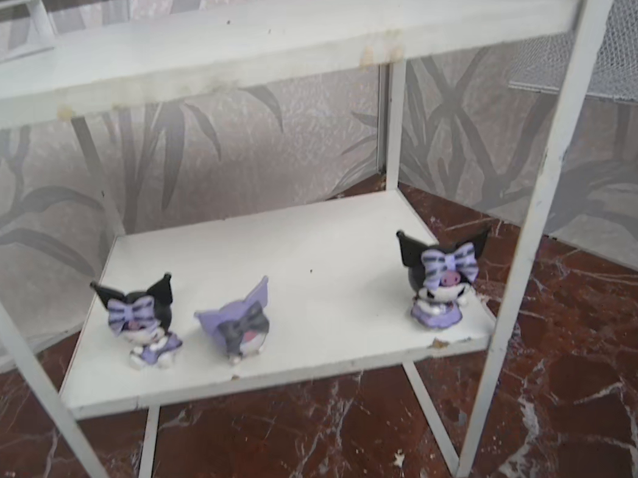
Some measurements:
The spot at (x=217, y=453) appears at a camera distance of 0.380 metres.
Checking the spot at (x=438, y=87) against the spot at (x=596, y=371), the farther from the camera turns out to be the spot at (x=438, y=87).
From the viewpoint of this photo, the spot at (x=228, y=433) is 0.396 metres away.
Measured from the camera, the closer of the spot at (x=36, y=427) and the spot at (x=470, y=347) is the spot at (x=470, y=347).
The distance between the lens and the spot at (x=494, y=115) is 0.721 metres.
